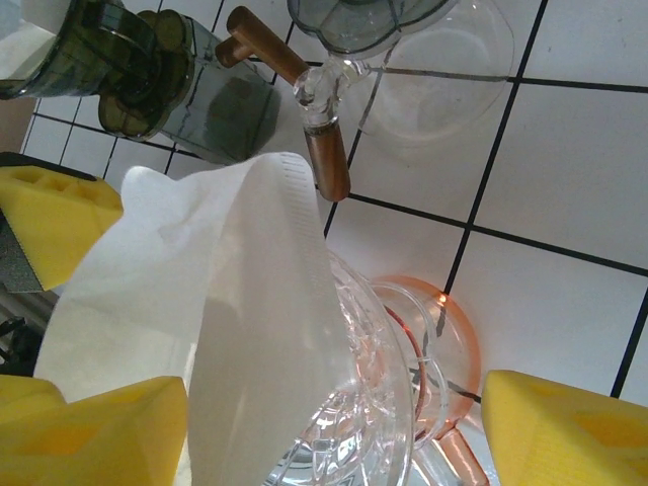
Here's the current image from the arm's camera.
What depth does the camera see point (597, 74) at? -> 23.5 cm.
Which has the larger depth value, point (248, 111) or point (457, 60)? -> Point (248, 111).
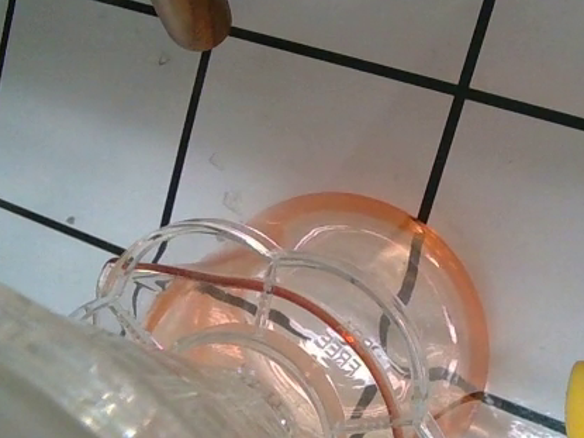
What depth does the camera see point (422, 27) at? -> 18.7 cm.
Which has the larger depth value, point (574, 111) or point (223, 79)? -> Point (223, 79).
